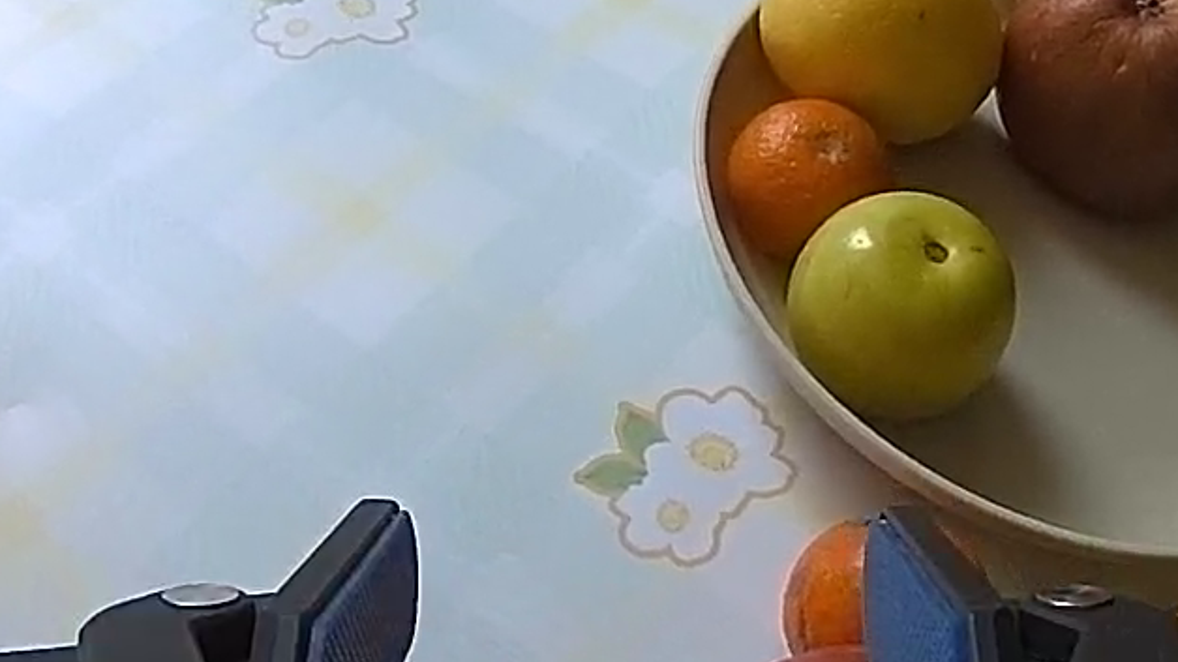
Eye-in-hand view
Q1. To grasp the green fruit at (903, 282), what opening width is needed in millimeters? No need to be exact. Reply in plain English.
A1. The physical width of the green fruit at (903, 282) comes out to 47 millimeters.

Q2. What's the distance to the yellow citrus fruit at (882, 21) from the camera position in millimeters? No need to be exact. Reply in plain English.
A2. The camera sees the yellow citrus fruit at (882, 21) at a depth of 317 millimeters.

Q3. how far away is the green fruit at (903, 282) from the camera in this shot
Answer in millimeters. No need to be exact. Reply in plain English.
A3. The camera sees the green fruit at (903, 282) at a depth of 276 millimeters.

